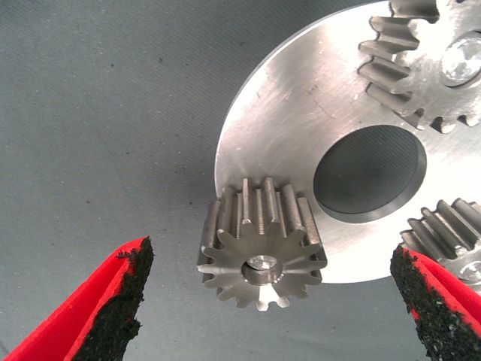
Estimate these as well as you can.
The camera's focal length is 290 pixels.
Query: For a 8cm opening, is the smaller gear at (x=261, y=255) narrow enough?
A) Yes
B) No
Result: A
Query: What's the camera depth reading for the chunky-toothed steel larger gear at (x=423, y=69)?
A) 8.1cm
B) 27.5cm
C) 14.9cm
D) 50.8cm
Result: A
